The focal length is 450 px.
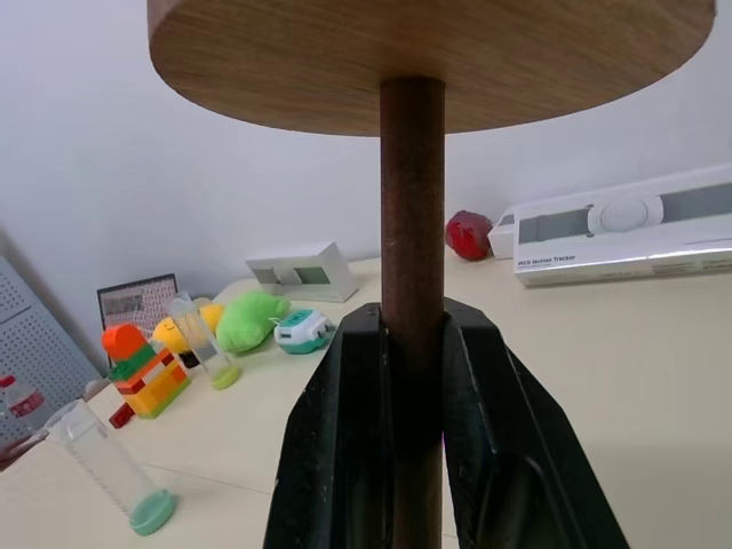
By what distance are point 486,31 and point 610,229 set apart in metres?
0.390

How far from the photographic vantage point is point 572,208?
1.402 feet

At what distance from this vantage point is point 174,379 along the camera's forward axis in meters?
0.566

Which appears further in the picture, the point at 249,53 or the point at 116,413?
the point at 116,413

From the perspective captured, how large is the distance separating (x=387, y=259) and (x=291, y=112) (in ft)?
0.148

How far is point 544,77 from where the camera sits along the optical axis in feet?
0.282

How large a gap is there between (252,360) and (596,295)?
15.36 inches

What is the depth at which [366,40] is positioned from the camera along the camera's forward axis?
0.068 meters

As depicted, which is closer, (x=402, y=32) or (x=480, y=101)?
(x=402, y=32)

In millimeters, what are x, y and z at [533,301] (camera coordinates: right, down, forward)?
(164, 26, 432)

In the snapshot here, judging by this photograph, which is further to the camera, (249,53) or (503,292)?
(503,292)

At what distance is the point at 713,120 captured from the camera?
433mm

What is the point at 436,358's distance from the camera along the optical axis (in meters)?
0.084

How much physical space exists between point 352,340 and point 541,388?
0.100 feet

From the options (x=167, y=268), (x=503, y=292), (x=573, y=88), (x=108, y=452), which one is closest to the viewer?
(x=573, y=88)

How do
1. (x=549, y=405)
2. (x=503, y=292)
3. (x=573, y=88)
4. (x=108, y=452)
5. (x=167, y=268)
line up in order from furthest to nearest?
1. (x=167, y=268)
2. (x=503, y=292)
3. (x=108, y=452)
4. (x=573, y=88)
5. (x=549, y=405)

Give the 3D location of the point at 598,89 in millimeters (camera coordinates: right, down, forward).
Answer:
(50, -39, 94)

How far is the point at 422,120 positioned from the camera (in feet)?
0.278

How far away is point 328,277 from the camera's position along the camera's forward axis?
588 millimetres

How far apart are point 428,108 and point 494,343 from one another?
4.5 cm

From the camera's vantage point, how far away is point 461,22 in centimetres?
6.3

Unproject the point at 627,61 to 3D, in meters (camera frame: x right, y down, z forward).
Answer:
(0.047, -0.038, 0.079)

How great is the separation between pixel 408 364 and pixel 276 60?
0.189ft
